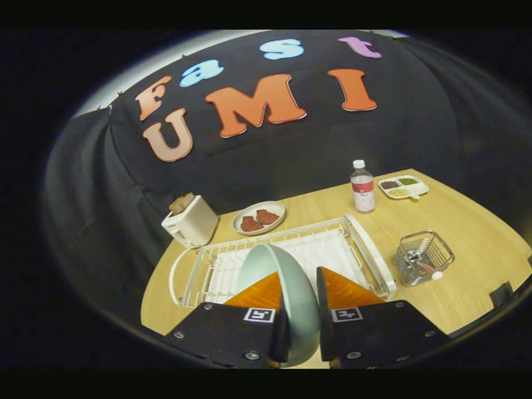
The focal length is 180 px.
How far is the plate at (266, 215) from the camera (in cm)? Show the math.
True size ≈ 19.7 cm
Edge pixels: (232, 227), (285, 209)
Apparent size = sqrt((285 - 232)^2 + (227 - 209)^2) = 56 px
Distance from the camera = focal length * true size / apparent size = 180 * 19.7 / 56 = 63.3 cm
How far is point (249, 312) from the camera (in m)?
0.08
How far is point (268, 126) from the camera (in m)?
0.59
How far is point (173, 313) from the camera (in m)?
0.42
